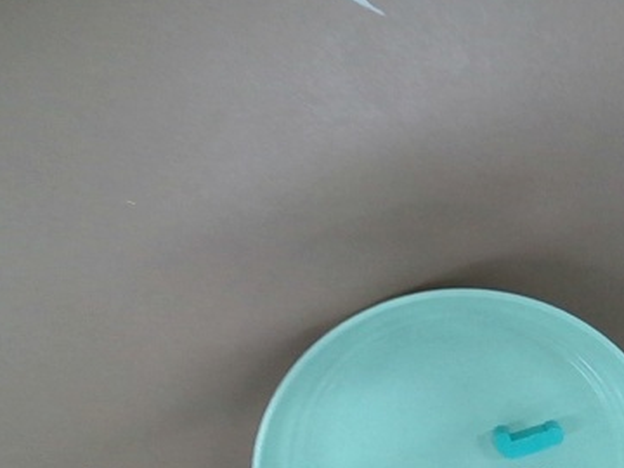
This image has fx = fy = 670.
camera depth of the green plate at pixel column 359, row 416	33.0 cm
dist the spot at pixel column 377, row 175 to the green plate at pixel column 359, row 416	11.8 cm
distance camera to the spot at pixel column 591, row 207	30.3 cm
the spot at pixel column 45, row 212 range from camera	33.8 cm
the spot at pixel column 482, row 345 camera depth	31.4 cm
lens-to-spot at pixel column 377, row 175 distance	31.4 cm
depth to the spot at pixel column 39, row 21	32.3 cm
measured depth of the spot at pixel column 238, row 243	32.8 cm
